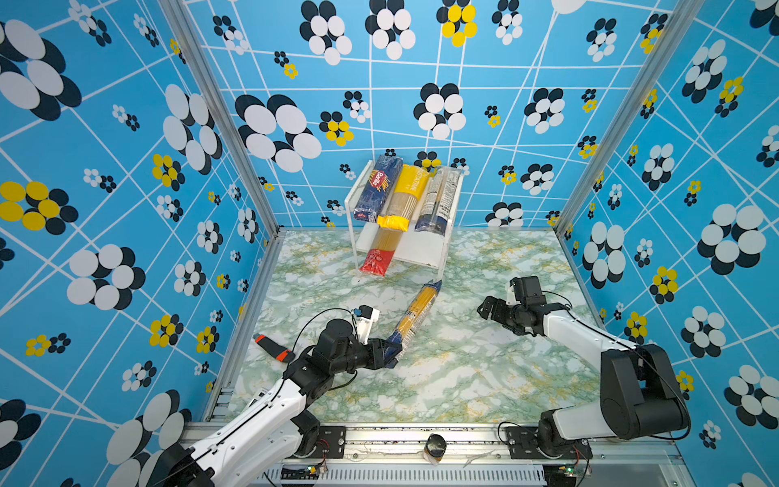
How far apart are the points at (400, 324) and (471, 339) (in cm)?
28.0
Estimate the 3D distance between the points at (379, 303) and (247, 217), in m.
0.564
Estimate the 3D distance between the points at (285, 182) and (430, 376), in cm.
83.8
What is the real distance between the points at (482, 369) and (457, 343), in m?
0.100
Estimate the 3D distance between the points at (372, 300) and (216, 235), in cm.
52.3
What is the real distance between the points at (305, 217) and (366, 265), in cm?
49.4
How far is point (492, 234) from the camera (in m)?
1.213
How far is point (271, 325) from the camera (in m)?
0.962
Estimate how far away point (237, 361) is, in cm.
90.9
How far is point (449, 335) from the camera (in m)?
0.936
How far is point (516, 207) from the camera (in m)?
1.173
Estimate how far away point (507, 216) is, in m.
1.225
